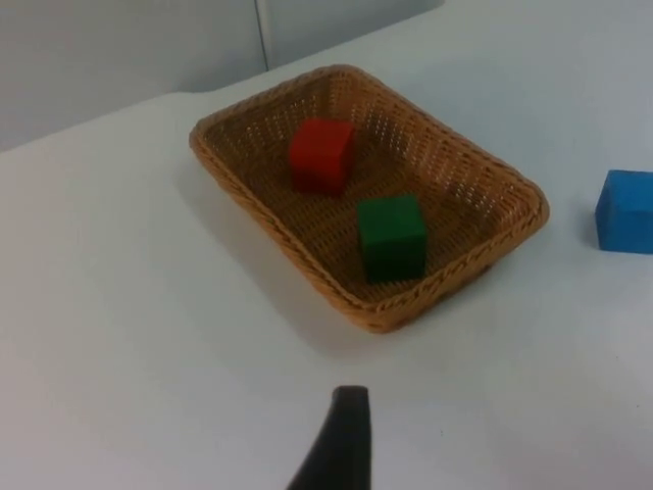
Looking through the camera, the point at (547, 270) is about 52.3 cm away.
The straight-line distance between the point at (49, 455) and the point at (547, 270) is 40.6 cm.
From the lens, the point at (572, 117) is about 65.9 cm away.
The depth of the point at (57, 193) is 63.6 cm.
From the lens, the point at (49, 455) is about 44.2 cm away.
